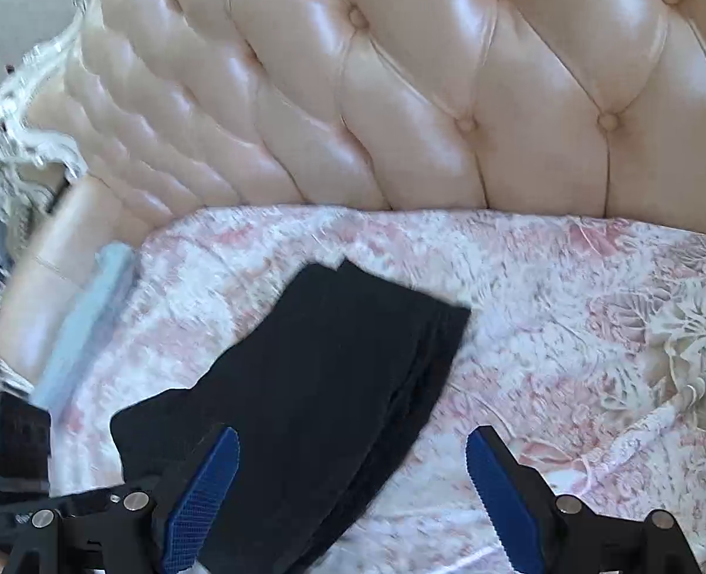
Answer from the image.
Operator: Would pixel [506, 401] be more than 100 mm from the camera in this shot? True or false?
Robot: True.
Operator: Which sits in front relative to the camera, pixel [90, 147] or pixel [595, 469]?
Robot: Pixel [595, 469] is closer to the camera.
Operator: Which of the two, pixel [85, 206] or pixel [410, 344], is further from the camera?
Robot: Pixel [85, 206] is further.
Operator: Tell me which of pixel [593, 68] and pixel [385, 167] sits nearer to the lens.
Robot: Pixel [593, 68] is closer.
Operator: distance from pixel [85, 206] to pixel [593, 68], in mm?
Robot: Close to 949 mm.
